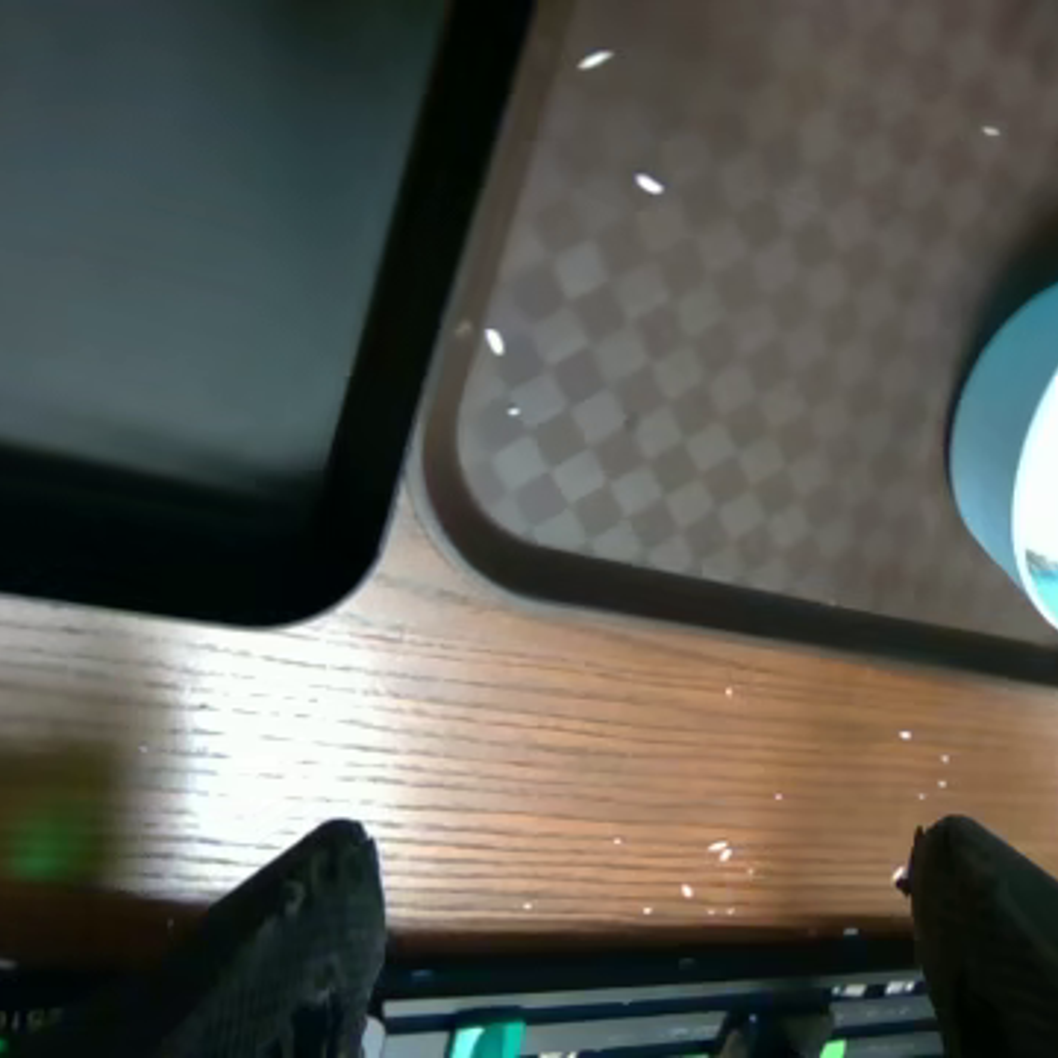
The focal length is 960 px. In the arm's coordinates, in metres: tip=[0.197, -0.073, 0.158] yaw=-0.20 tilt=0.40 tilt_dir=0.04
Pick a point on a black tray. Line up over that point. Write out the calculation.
Black tray: pixel (80, 218)
Spot straight below the gripper: (409, 488)
Gap right in the picture ≈ -0.058 m
Gap up in the picture ≈ 0.056 m
Picture right, in the arm's axes = (cos(yaw), sin(yaw)) = (cos(-0.20), sin(-0.20)) = (0.980, -0.199)
Picture up, in the arm's axes = (-sin(yaw), cos(yaw)) = (0.199, 0.980)
Move = gap right · picture right + gap up · picture up = -0.058 · (0.980, -0.199) + 0.056 · (0.199, 0.980) = (-0.046, 0.066) m
New position = tip + move = (0.197, -0.073) + (-0.046, 0.066) = (0.151, -0.007) m
Distance to move = √((-0.046)² + 0.066²) = 0.080 m
Lined up already (within 0.02 m)? 0.080 ≥ 0.02, so no
